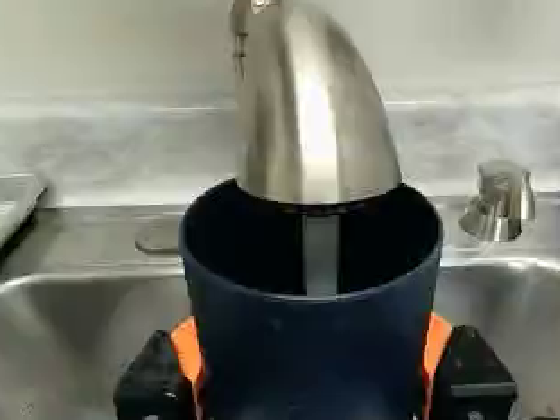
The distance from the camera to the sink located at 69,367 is 40 cm.
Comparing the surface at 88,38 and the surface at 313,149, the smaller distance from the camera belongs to the surface at 313,149.
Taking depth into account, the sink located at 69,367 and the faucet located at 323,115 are 38 cm apart.
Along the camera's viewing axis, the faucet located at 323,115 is 13 cm out.
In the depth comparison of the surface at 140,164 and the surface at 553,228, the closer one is the surface at 553,228.
